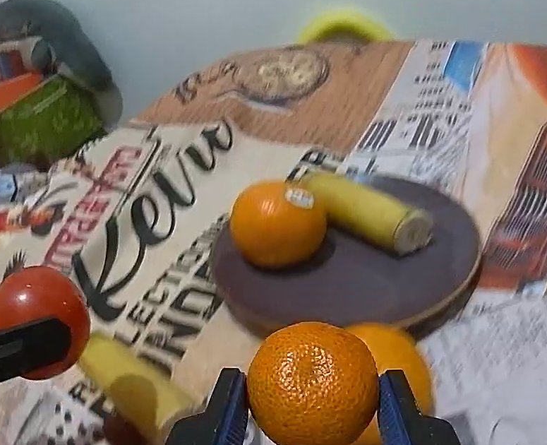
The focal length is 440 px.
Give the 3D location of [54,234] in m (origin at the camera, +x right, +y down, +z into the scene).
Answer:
(-0.226, 0.007, 0.412)

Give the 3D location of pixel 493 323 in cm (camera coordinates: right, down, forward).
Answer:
(13.0, 5.8, 23.0)

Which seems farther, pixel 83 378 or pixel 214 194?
pixel 214 194

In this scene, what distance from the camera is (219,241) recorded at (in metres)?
0.33

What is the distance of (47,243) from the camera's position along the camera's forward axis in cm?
40.4

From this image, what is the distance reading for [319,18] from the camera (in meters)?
1.24

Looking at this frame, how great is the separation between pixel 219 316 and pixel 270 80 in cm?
37.4

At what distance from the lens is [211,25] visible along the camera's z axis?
135.1cm

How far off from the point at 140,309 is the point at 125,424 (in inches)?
4.08

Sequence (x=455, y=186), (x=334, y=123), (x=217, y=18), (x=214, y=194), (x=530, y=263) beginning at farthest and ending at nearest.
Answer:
(x=217, y=18) → (x=334, y=123) → (x=214, y=194) → (x=455, y=186) → (x=530, y=263)

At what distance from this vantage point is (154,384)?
22.6 cm

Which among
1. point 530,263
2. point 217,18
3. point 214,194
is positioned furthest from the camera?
point 217,18

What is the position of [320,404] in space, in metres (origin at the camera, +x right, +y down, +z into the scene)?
(0.011, 0.044, 0.100)

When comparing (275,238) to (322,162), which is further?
(322,162)

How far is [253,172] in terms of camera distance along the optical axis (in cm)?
44.8

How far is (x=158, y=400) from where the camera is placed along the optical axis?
0.21 m

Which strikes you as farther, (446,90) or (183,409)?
(446,90)

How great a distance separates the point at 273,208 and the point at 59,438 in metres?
0.21

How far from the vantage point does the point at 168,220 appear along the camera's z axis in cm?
40.9

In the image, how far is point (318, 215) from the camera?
0.30 metres

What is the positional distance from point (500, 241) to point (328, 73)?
0.37 m

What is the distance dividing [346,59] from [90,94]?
1.36 m

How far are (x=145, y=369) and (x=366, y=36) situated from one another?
4.012 ft
